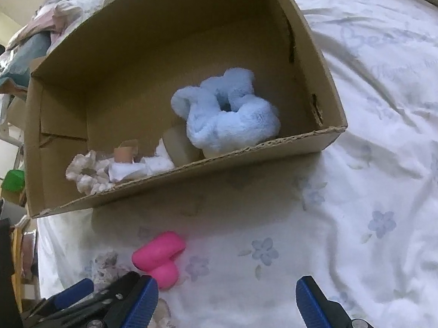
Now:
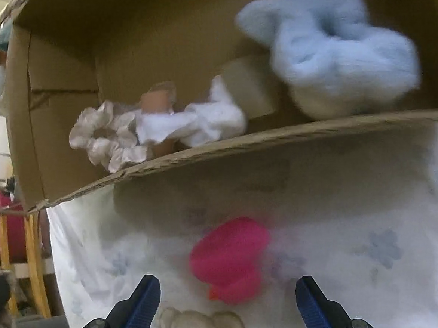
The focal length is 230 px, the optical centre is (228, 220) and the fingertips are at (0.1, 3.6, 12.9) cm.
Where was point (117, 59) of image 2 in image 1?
[102, 118]
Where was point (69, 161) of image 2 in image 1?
[64, 188]
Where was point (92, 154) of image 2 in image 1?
[79, 185]
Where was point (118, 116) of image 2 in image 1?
[98, 161]
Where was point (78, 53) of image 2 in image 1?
[75, 109]
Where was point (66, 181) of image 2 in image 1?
[60, 201]
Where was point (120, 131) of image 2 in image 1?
[99, 172]
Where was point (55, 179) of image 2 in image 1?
[54, 200]
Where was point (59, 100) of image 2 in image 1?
[61, 143]
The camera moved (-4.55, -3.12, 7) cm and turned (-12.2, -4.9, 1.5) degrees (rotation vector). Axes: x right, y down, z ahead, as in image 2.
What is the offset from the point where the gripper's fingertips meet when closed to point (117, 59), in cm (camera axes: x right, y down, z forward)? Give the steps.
In image 1: (102, 118)
Lens distortion: too large to triangulate
Depth ≈ 16.0 cm
Right of the camera ≈ -10.6 cm
Down from the camera ≈ -15.3 cm
Offset = (right, down, depth) - fingertips = (-10.6, -15.3, 16.0) - (0.1, 3.6, 12.9) = (-10.7, -18.9, 3.1) cm
Between the fingers? no
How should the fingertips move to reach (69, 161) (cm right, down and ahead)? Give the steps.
In image 1: (64, 188)
Lens distortion: too large to triangulate
Depth ≈ 15.3 cm
Right of the camera ≈ -13.2 cm
Down from the camera ≈ -4.9 cm
Offset = (right, down, depth) - fingertips = (-13.2, -4.9, 15.3) - (0.1, 3.6, 12.9) = (-13.3, -8.5, 2.4) cm
Between the fingers? no
